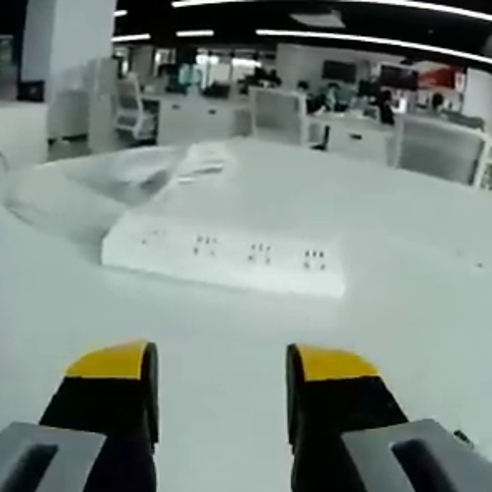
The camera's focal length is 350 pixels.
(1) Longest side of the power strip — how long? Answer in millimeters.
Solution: Approx. 203 mm.
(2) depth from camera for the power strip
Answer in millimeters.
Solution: Approx. 290 mm.
